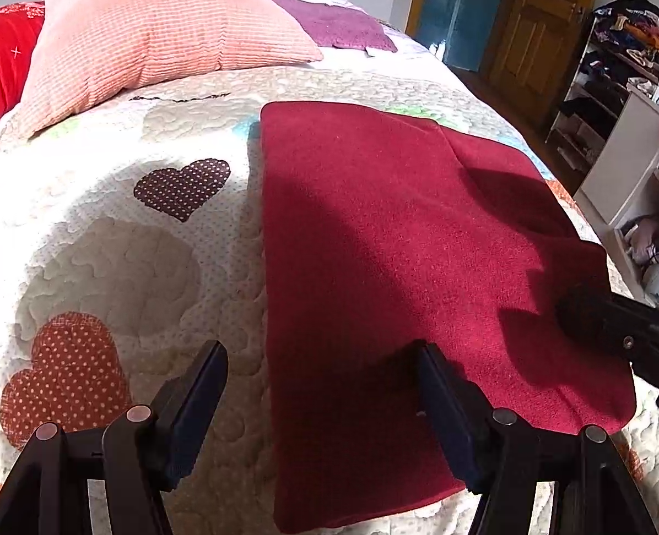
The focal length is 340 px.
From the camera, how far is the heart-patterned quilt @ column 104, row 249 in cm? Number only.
19.2

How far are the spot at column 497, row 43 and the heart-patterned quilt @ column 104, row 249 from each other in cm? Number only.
323.0

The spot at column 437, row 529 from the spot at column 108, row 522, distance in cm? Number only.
14.8

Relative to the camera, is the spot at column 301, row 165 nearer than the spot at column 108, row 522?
Nope.

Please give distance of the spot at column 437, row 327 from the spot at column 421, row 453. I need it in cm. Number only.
4.9

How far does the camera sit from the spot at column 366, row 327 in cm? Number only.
12.4

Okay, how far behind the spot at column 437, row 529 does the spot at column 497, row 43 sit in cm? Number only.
209.8

